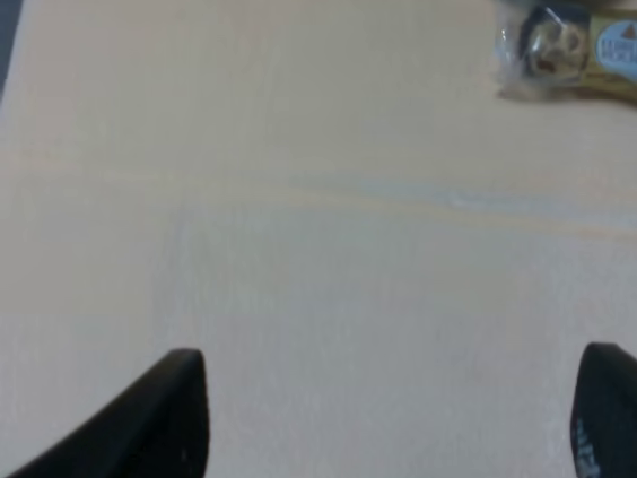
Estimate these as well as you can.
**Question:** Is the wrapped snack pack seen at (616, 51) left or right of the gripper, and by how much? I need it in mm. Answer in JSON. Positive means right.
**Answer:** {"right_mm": 107}

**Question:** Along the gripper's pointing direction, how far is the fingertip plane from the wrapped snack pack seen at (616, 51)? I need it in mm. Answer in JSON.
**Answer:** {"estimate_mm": 206}

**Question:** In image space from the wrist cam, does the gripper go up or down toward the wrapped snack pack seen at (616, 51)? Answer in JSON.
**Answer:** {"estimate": "up"}

